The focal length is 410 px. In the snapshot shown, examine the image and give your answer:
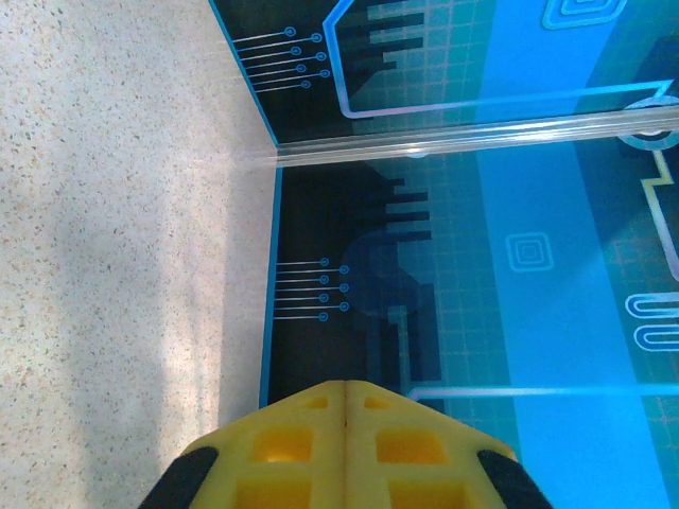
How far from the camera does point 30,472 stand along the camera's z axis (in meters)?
0.25

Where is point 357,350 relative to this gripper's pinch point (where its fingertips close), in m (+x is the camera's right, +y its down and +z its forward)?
(0.030, 0.138, 0.645)

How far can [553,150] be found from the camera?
2.718 feet

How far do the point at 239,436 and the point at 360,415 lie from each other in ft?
0.07

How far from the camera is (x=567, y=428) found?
0.64 meters

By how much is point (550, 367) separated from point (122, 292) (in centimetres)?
64.4

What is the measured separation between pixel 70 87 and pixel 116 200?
0.299 ft

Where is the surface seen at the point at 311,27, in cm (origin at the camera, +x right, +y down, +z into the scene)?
(-4.4, -35.9, 64.9)

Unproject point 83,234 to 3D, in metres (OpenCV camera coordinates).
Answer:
(-0.193, -0.014, 0.309)

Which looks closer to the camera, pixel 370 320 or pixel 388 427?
pixel 388 427

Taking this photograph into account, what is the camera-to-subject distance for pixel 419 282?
770mm

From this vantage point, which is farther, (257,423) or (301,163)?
(301,163)

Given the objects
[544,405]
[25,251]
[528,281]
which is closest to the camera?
[25,251]

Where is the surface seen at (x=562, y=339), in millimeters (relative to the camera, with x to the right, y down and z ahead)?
(376, 145, 690)

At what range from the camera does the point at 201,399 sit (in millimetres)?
472

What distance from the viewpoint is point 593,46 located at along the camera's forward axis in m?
0.68

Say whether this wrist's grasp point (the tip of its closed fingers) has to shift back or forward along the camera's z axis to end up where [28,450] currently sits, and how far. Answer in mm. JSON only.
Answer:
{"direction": "forward", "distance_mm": 160}

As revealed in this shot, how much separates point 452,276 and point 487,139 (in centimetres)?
30.4

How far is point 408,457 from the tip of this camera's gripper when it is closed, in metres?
0.02

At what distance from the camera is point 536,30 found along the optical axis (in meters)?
0.65

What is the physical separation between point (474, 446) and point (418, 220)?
0.78 meters

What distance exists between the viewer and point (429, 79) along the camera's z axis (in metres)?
0.74

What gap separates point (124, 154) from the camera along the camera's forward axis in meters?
0.36

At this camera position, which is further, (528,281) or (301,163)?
(301,163)

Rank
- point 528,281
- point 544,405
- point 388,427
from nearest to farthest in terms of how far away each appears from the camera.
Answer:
point 388,427
point 544,405
point 528,281

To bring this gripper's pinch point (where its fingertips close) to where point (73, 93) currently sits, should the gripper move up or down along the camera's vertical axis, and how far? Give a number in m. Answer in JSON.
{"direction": "up", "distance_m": 0.154}

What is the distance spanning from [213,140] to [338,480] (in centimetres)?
55.2
